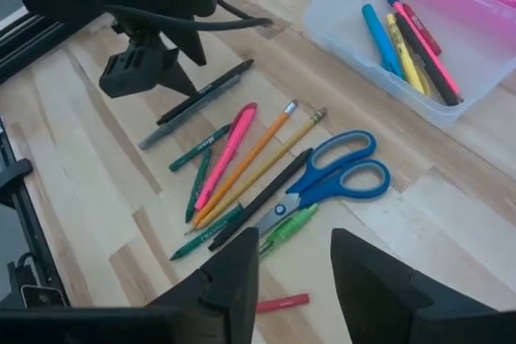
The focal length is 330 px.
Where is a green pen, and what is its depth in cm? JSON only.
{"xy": [219, 224], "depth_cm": 32.7}
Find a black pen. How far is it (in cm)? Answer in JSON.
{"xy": [188, 104], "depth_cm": 40.6}
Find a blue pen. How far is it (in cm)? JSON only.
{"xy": [381, 38], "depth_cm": 36.7}
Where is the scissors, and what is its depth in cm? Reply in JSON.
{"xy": [318, 186], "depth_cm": 31.8}
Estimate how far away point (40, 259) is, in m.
0.36
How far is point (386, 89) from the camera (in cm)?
34.9
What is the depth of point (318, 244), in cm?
30.1
